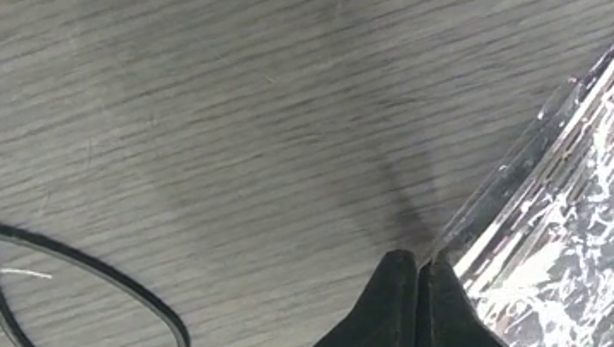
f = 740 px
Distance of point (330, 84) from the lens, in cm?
~13.2 cm.
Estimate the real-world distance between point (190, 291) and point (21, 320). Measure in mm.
~37 mm.
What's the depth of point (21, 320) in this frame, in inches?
~6.6 in.
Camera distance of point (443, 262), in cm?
~13.8 cm.
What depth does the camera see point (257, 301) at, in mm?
~162 mm.
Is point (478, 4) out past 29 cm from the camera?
No.
